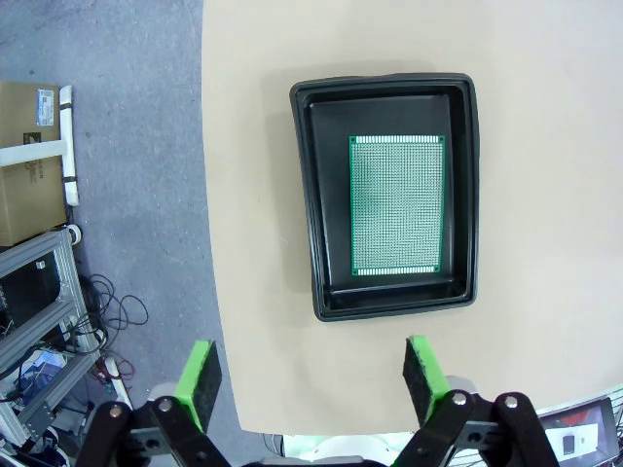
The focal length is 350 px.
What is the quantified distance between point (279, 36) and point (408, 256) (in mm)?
215

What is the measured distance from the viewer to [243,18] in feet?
0.80

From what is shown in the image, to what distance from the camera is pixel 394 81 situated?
0.751 feet

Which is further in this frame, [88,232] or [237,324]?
[88,232]

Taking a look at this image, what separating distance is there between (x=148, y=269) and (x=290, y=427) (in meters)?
1.10

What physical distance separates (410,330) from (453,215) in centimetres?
11.8

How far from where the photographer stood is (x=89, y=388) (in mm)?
1516

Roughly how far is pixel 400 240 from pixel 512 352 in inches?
7.61

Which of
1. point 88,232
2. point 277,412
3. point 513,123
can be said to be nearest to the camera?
point 513,123

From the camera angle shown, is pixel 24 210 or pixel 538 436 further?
pixel 24 210

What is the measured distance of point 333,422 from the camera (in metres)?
0.36

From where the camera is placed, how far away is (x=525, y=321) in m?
0.32

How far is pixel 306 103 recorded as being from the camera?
0.24 m

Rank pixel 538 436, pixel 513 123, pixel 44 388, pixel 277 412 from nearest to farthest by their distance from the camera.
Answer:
pixel 538 436
pixel 513 123
pixel 277 412
pixel 44 388

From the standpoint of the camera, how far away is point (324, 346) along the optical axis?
33.0 cm

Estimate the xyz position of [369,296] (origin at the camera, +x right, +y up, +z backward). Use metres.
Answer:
(0.050, -0.051, -0.300)

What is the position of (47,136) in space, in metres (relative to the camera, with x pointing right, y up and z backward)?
(-1.037, 0.395, -1.046)

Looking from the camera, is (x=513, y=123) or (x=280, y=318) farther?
(x=280, y=318)

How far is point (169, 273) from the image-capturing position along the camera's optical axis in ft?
4.17

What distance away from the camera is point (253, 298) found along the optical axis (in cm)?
31.8

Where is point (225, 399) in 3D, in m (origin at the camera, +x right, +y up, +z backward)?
(-0.398, -0.738, -1.451)

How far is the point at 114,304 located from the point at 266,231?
135.9 cm

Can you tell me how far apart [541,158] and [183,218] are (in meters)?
1.15
